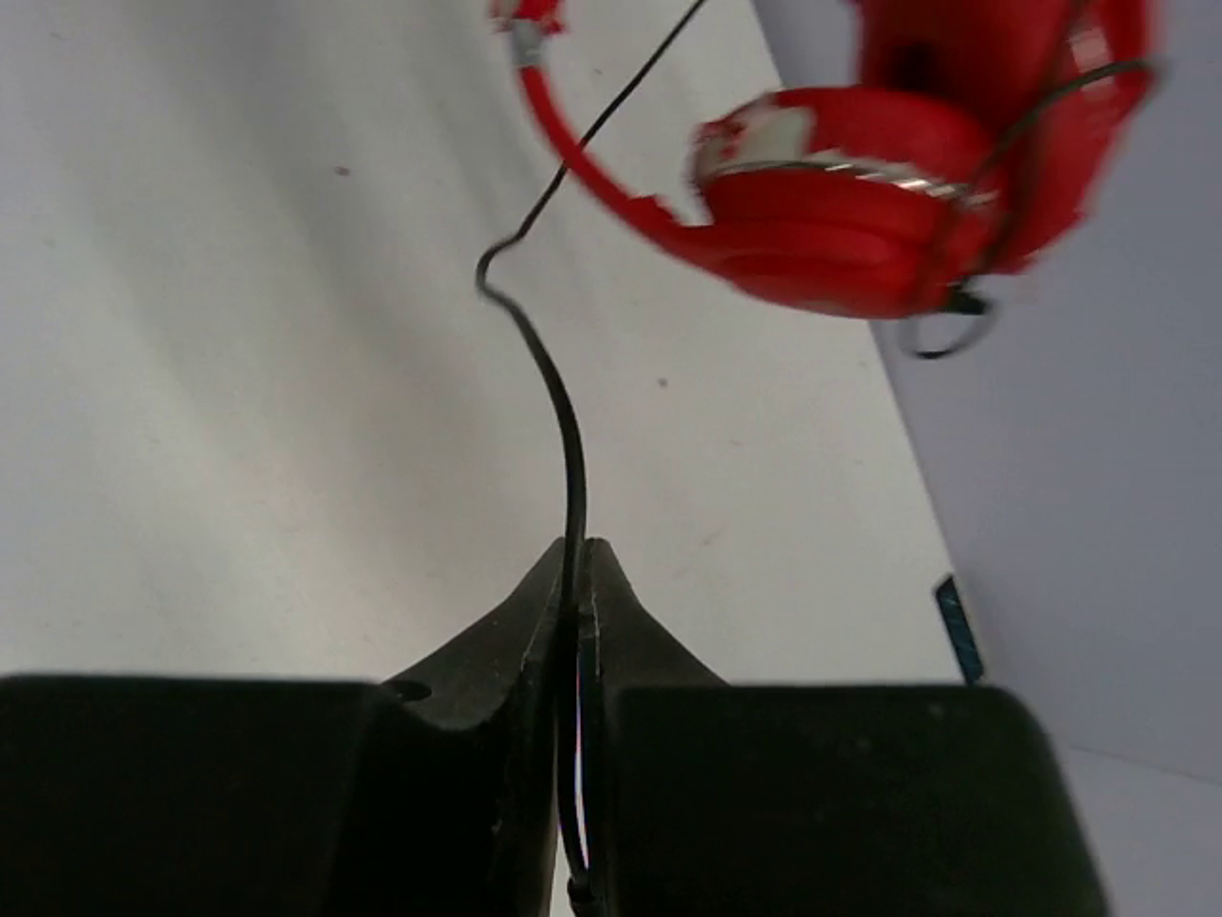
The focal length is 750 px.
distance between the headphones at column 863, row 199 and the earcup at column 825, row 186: 1.0cm
